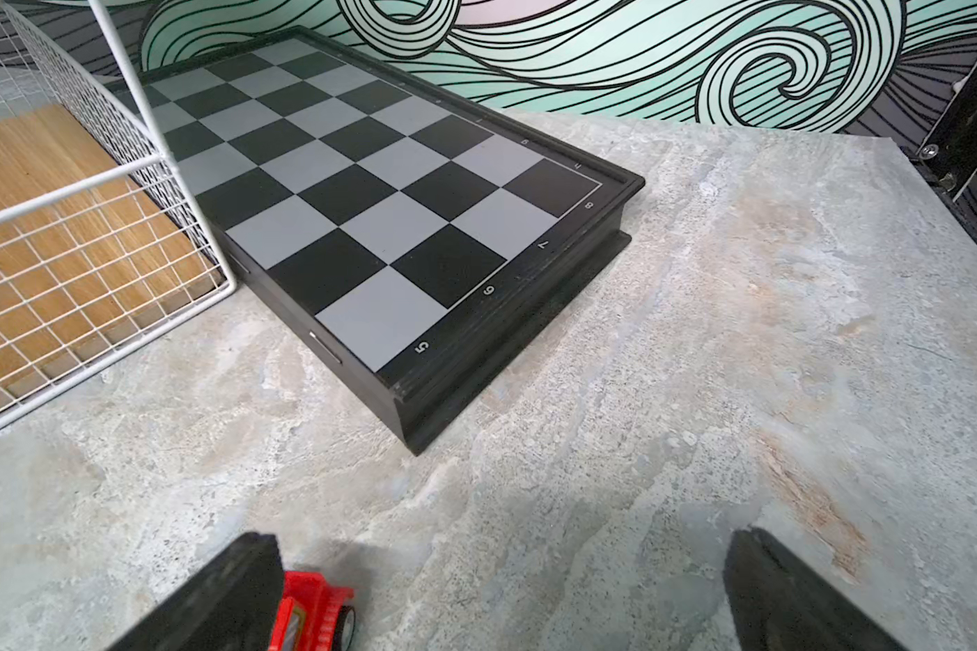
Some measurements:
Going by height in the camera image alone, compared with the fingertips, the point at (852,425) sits higher.
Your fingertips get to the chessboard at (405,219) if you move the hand 4.6 cm to the left, 0.7 cm up and 18.1 cm forward.
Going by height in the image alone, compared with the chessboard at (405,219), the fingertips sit lower.
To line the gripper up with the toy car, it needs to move 5.5 cm to the left.
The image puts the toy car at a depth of 14.9 cm.
